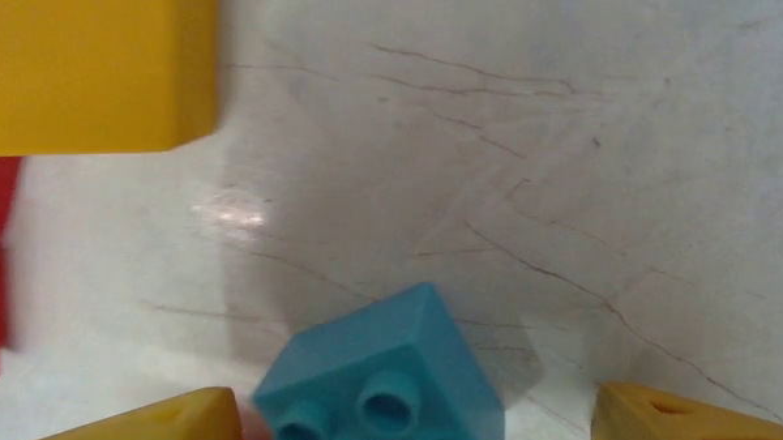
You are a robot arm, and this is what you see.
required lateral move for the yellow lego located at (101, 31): left
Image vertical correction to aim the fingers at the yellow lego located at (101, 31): up
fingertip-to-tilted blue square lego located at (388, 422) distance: 17 mm
